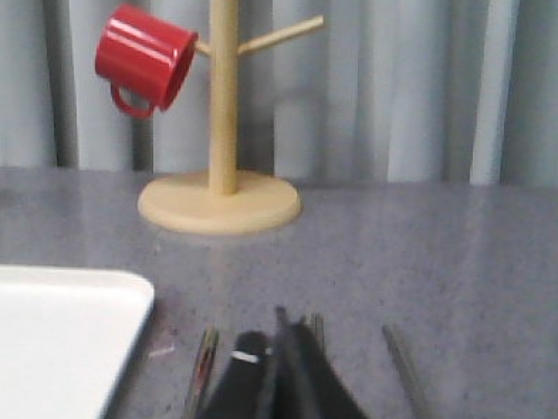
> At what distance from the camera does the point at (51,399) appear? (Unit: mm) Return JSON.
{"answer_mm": 358}
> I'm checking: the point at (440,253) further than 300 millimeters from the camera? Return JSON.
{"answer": true}
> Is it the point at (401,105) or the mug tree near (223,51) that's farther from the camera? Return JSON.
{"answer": "point at (401,105)"}
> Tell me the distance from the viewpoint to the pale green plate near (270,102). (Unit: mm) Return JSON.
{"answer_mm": null}
